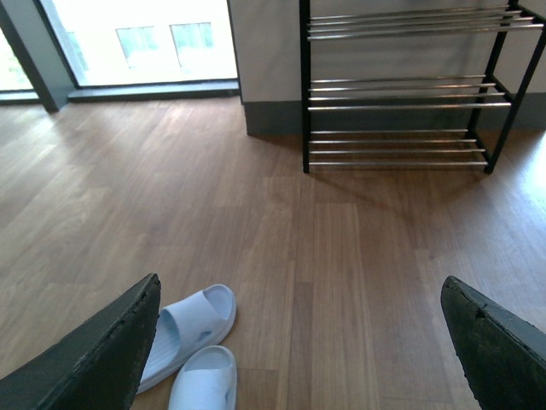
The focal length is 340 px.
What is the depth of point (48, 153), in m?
1.145
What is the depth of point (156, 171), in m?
1.017
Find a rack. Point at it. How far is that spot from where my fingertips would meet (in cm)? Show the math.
Where the fingertips would meet: pixel (299, 285), depth ≈ 10.0 cm
Rack: pixel (457, 147), depth ≈ 95.4 cm
Forward = object depth − fingertip depth = 95.4 − 10.0 = 85.4 cm
Right of the fingertips ≈ 51.4 cm
Down from the fingertips ≈ -19.6 cm
Distance = √(forward² + right² + down²) = √(85.4² + 51.4² + (-19.6)²) = 101.6 cm
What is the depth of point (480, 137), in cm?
96.7
